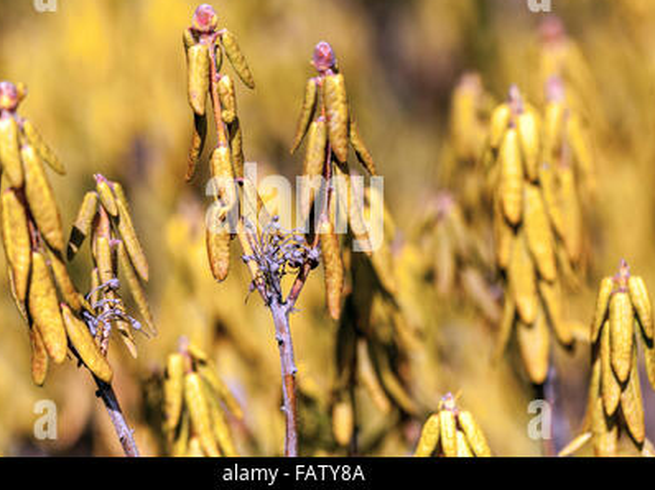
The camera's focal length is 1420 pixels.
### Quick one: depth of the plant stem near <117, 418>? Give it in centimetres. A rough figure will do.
approx. 38 cm

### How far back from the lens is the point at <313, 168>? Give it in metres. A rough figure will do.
approx. 0.39 m

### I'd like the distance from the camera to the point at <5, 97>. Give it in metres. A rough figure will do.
approx. 0.35 m

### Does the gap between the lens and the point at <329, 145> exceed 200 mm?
yep

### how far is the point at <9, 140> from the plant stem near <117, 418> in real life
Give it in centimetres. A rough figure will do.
approx. 8 cm

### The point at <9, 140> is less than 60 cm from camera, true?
yep

